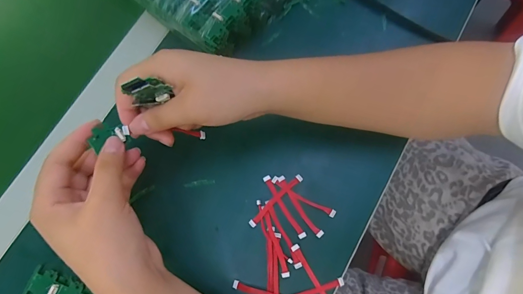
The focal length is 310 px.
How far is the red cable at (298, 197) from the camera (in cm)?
30.9
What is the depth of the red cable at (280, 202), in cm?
30.8
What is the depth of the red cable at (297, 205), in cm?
30.8
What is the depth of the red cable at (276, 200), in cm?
30.9
